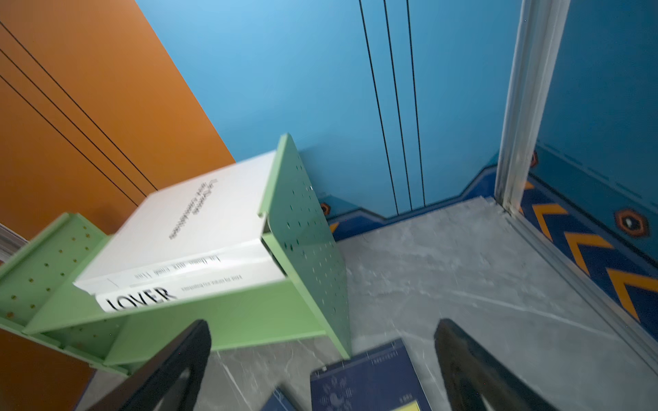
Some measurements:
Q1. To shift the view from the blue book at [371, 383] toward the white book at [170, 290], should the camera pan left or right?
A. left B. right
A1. A

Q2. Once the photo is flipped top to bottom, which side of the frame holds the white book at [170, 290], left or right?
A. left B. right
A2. A

